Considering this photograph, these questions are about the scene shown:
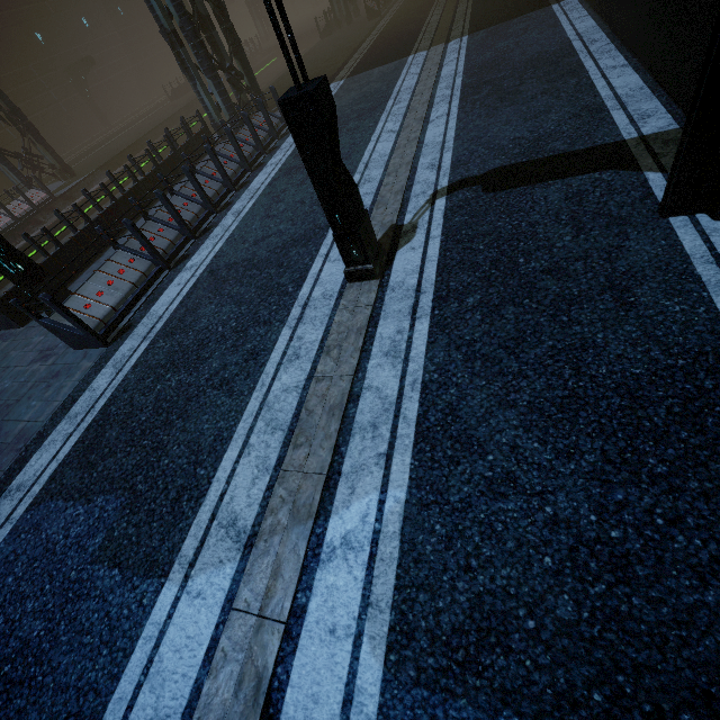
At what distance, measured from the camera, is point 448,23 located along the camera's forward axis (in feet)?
52.6

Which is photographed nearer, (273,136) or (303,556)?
(303,556)

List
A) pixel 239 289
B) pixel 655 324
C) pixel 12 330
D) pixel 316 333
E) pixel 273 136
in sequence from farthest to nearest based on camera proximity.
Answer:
1. pixel 273 136
2. pixel 12 330
3. pixel 239 289
4. pixel 316 333
5. pixel 655 324

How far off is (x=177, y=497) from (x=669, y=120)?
9.03 m

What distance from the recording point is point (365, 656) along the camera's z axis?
263 centimetres

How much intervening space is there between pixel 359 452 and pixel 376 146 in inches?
330

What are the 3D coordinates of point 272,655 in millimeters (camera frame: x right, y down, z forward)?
(-677, 2294, 2797)

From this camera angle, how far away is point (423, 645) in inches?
101

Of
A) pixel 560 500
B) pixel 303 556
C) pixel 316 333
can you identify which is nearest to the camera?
pixel 560 500

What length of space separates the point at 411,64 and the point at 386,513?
1614cm

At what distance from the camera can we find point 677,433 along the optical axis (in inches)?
115

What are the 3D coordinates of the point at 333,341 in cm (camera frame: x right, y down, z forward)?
(-36, -25, 490)

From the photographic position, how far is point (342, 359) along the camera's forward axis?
463 cm

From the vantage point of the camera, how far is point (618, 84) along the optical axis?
281 inches

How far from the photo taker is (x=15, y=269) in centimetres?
768

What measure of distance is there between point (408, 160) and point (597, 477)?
739 centimetres

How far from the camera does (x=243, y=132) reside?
1196cm

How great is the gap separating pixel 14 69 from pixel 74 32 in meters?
8.33

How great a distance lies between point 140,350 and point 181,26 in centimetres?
1306

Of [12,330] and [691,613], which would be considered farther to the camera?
[12,330]

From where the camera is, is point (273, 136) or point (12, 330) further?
point (273, 136)

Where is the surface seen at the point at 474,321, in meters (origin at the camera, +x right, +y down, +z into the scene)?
(1.39, -0.47, 4.37)

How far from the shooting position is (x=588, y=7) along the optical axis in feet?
36.1
